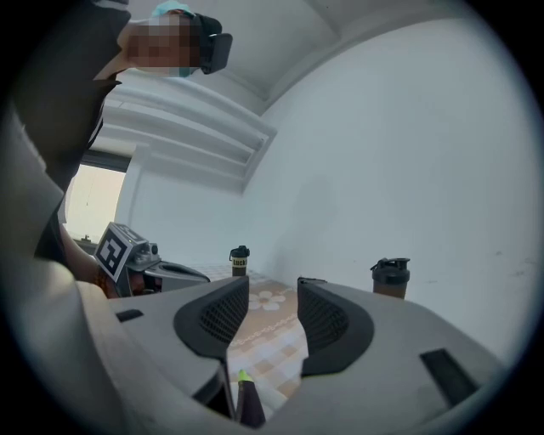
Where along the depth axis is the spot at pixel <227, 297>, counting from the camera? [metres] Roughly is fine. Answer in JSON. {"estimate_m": 0.07}
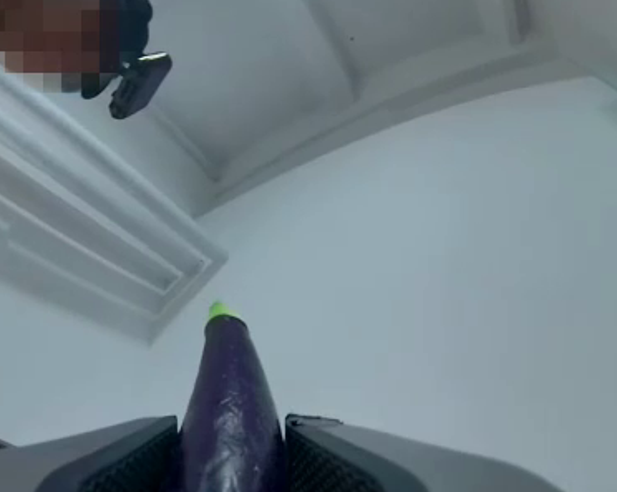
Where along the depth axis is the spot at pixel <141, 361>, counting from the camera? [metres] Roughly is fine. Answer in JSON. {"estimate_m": 1.06}
